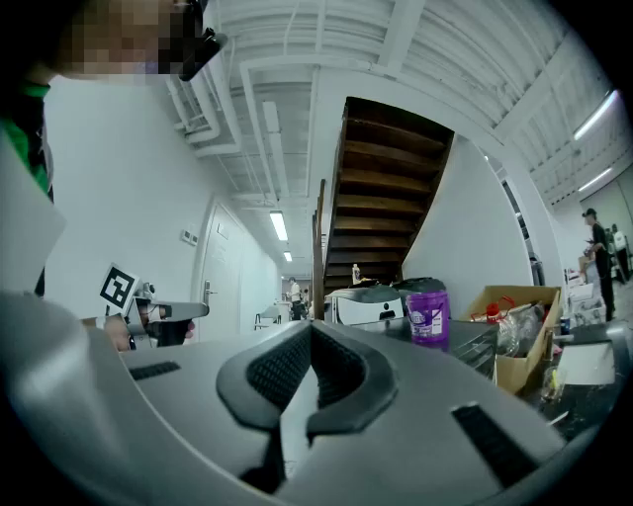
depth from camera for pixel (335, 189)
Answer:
56.5 inches.
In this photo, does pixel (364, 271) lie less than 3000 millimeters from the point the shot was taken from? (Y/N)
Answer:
Y.
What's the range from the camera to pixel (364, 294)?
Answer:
42.4 inches.
